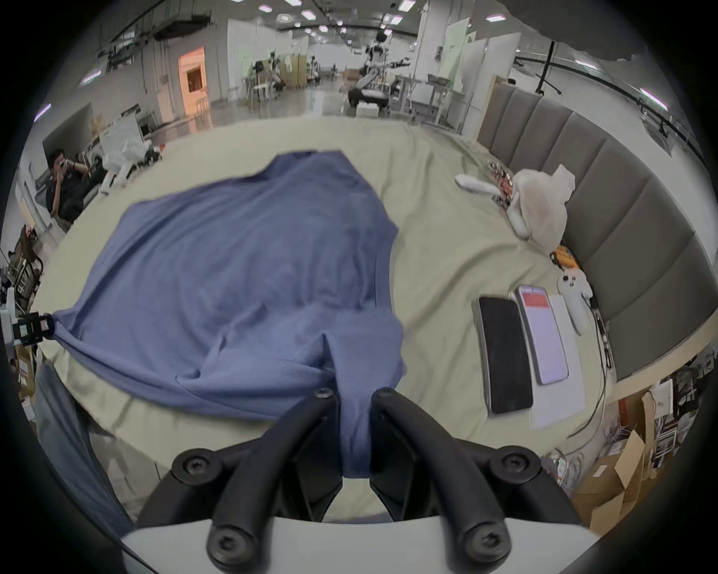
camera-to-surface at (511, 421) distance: 0.181 m
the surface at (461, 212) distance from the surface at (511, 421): 0.376 m
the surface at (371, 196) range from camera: 0.361 m
